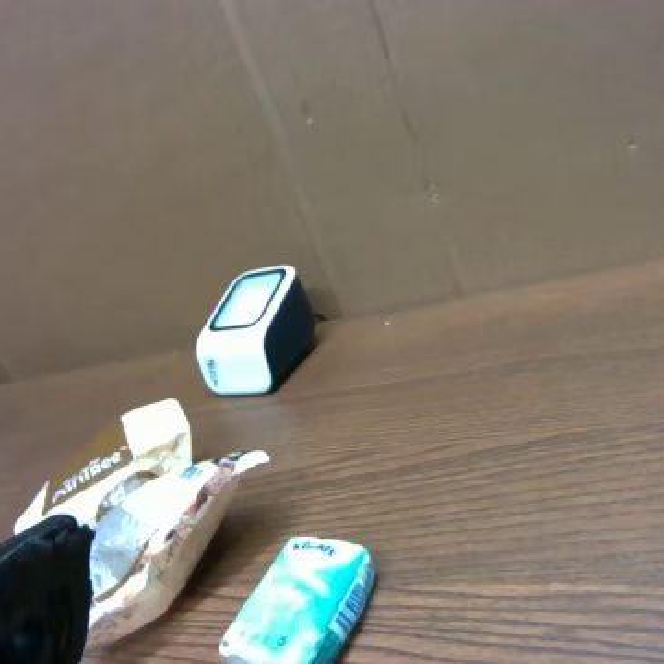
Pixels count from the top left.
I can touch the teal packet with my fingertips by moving 5.5 centimetres left, 18.1 centimetres down and 13.2 centimetres forward.
